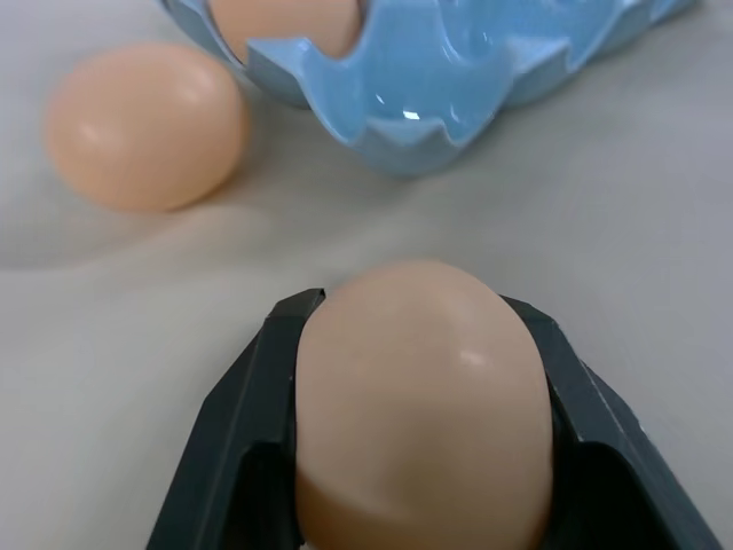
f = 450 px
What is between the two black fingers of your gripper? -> A tan egg.
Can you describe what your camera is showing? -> My black gripper is around a tan egg above a pale surface, with another egg lying at the left and a glossy light blue egg tray at the top that has an egg in it.
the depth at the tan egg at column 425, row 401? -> 6.1 centimeters.
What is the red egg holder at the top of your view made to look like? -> The egg holder at the top is light blue, not red, and it is a glossy tray with a scalloped edge.
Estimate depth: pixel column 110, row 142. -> 10.3 centimeters.
